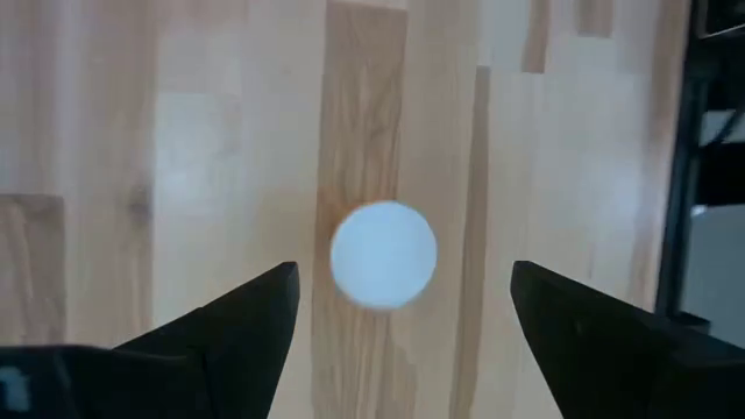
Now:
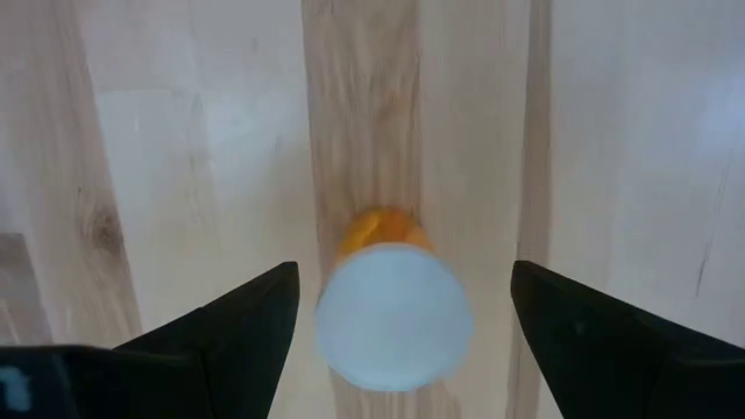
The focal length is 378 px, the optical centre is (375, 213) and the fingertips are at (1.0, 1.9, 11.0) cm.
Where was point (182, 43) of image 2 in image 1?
[234, 64]
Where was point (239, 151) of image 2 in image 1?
[262, 152]
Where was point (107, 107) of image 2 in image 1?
[167, 103]
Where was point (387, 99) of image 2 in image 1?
[377, 124]
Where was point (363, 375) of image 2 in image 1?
[358, 293]
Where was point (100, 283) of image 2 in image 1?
[124, 246]
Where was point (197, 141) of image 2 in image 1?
[231, 140]
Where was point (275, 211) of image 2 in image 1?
[284, 199]
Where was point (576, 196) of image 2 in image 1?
[505, 212]
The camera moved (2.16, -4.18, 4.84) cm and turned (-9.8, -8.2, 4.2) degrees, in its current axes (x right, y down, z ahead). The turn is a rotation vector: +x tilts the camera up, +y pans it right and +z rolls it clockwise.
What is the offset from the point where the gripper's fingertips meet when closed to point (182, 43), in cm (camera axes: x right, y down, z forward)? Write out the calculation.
Same point in image 1: (234, 64)
Lens distortion: small
With the camera's turn undone = (234, 64) rotated by (9.8, 8.2, -4.2) degrees = (271, 2)
Parallax in x = 271 − 182 = 89 px
Pixels from centre = 271 − 375 = -104 px
Depth = (focal length × move right − pixels from centre × move ahead) / parallax = (378 × 2.16 − (-104) × 4.84) / 89 = (816.48 − (-503.36)) / 89 = 1319.84 / 89 = 14.8 cm
Right of the camera = (x − centre x) × depth / focal length = (182 − 375) × 14.8 / 378 = -7.6 cm
Down from the camera = (y − centre y) × depth / focal length = (43 − 213) × 14.8 / 378 = -6.7 cm
Offset = (right, down, depth) − fingertips = (-7.6, -6.7, 14.8) − (1.0, 1.9, 11.0) = (-8.6, -8.6, 3.8) cm
Would the fingertips close on that exact spot? no
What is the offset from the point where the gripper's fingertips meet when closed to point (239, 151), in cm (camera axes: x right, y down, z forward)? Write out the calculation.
Same point in image 1: (262, 152)
Lens distortion: small
With the camera's turn undone = (262, 152) rotated by (9.8, 8.2, -4.2) degrees = (309, 93)
Parallax in x = 309 − 239 = 70 px
Pixels from centre = 309 − 375 = -66 px
Depth = (focal length × move right − pixels from centre × move ahead) / parallax = (378 × 2.16 − (-66) × 4.84) / 70 = (816.48 − (-319.44)) / 70 = 1135.92 / 70 = 16.2 cm
Right of the camera = (x − centre x) × depth / focal length = (239 − 375) × 16.2 / 378 = -5.8 cm
Down from the camera = (y − centre y) × depth / focal length = (151 − 213) × 16.2 / 378 = -2.7 cm
Offset = (right, down, depth) − fingertips = (-5.8, -2.7, 16.2) − (1.0, 1.9, 11.0) = (-6.8, -4.6, 5.2) cm
Would the fingertips close on that exact spot? no
